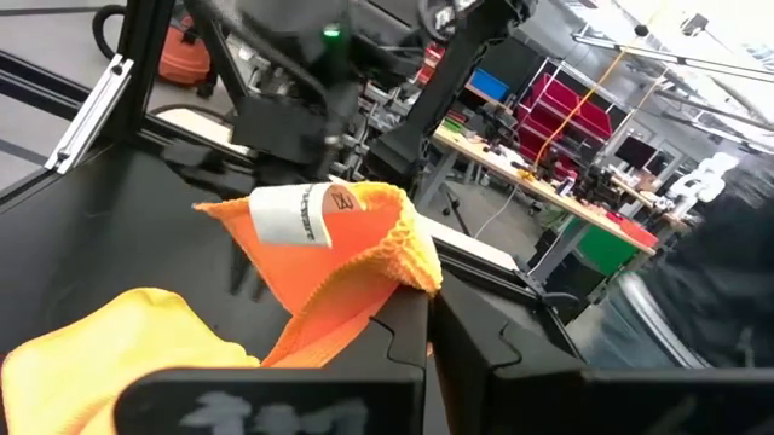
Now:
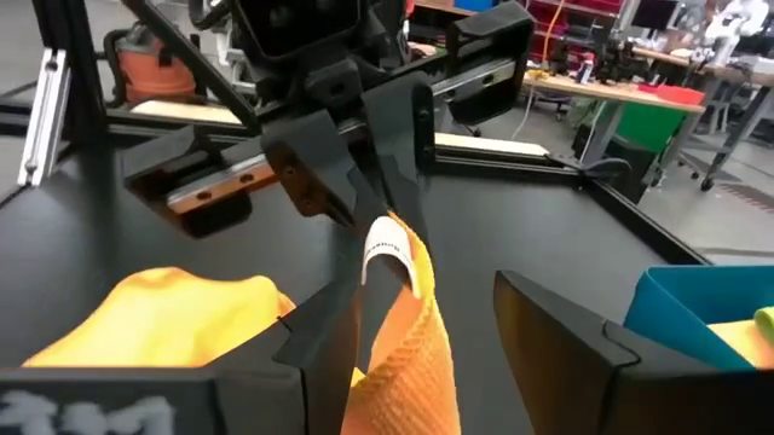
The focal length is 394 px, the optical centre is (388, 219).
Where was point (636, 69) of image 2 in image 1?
[608, 197]
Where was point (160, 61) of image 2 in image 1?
[184, 37]
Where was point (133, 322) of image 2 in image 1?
[131, 354]
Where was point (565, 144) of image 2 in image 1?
[530, 240]
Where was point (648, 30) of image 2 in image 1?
[627, 165]
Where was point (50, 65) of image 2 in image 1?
[115, 69]
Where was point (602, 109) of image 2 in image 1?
[571, 220]
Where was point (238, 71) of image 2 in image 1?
[257, 79]
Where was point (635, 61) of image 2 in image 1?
[609, 190]
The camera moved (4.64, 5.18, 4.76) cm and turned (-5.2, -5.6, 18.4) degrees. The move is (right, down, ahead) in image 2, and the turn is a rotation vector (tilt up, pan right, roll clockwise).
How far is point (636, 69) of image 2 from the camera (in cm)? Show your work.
In image 1: (608, 197)
Lens distortion: small
Without the rotation = (608, 197) rotated by (5.2, 5.6, -18.4) degrees = (639, 78)
Parallax in y = 78 - 69 = 9 px, too small to triangulate
Depth ≈ 245.9 cm
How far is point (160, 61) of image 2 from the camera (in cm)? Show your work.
In image 1: (184, 37)
Lens distortion: small
Without the rotation = (184, 37) rotated by (5.2, 5.6, -18.4) degrees = (172, 71)
Parallax in x = 172 - 160 = 12 px
Pixels from centre = 172 - 388 = -216 px
Depth = (focal length * move right - pixels from centre * move ahead) / parallax = (394 * 4.64 - (-216) * 4.76) / 12 = (1828.16 - (-1028.16)) / 12 = 2856.32 / 12 = 238.0 cm
